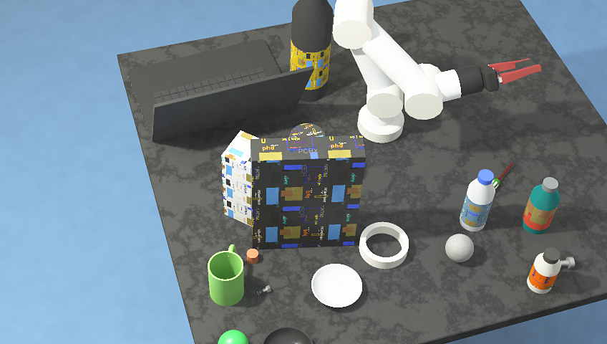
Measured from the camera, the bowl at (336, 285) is 1.81 metres away.
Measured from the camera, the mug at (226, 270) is 1.80 metres away.
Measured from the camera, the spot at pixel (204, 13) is 3.28 metres away.
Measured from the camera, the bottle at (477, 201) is 1.84 metres away.
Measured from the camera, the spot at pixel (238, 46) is 2.22 metres away.
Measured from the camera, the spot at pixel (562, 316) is 2.55 metres away.
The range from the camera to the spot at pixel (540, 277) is 1.78 metres.
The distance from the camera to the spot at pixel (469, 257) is 1.83 metres.
